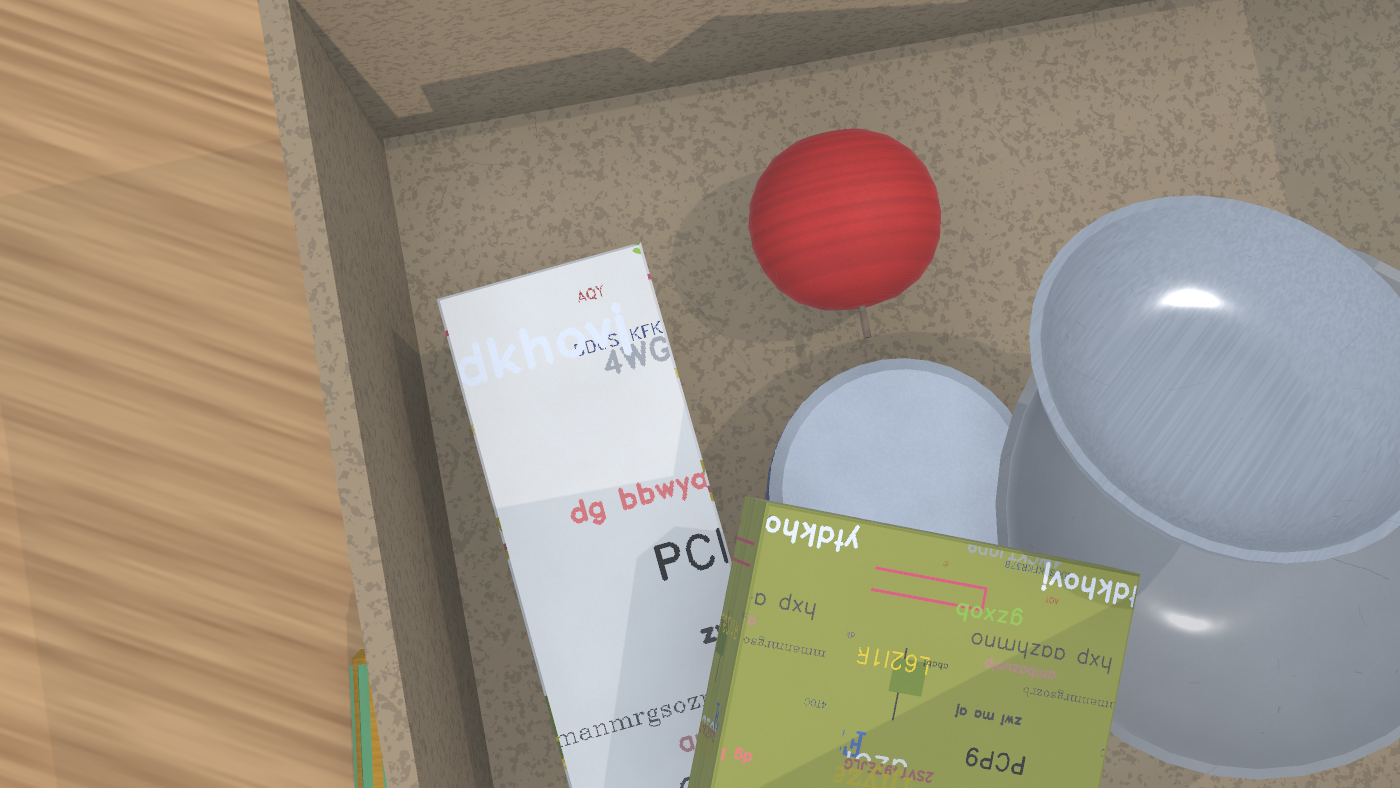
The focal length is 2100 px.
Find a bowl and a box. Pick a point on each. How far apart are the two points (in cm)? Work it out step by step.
Bowl: at (1225, 378), depth ≈ 58.1 cm
Box: at (598, 508), depth ≈ 60.0 cm
Offset across the image ≈ 17.8 cm
Depth offset = 60.0 - 58.1 = 1.9 cm
Straight-line distance = √(offset across the image² + depth offset²) = √(17.8² + 1.9²) = 17.9 cm
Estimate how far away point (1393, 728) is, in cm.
60.1
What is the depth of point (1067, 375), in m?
0.566
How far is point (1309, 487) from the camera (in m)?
0.565
